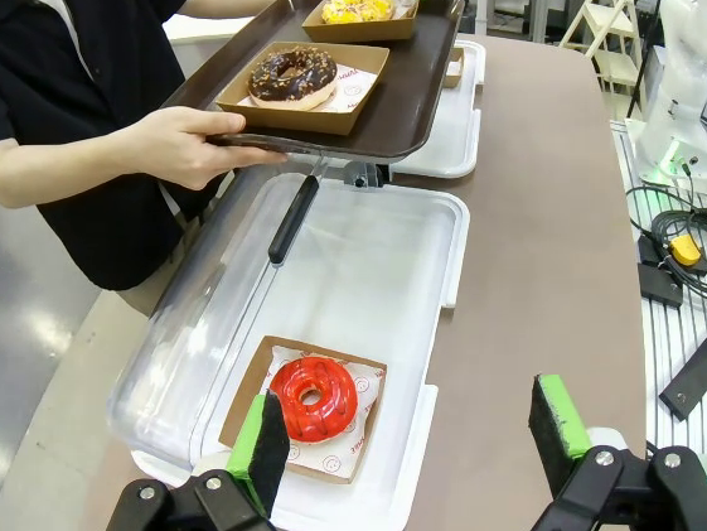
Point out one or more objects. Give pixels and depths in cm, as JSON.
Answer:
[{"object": "red donut", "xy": [310, 396], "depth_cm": 45.9}, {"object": "bench", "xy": [533, 265], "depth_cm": 56.0}]

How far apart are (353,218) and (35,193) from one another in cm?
40.8

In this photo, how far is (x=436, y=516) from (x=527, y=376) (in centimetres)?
18.3

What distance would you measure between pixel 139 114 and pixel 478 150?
0.52m

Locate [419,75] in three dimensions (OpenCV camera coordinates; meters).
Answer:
(0.074, -0.218, 0.492)

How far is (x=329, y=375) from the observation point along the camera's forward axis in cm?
45.7

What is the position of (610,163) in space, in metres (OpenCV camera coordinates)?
(0.426, -0.169, 0.665)

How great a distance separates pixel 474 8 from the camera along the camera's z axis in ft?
7.02

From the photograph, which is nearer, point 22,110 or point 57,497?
point 22,110

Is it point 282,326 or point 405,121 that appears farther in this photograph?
point 282,326

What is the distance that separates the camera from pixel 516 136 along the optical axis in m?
0.72

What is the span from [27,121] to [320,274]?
0.43 m

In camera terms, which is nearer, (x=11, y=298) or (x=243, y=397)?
(x=243, y=397)

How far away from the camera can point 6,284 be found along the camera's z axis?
5.899ft

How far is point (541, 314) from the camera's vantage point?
1.697 ft

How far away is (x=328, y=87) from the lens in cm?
44.4

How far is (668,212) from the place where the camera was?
2.480ft

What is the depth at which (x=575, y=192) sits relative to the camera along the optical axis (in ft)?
2.07
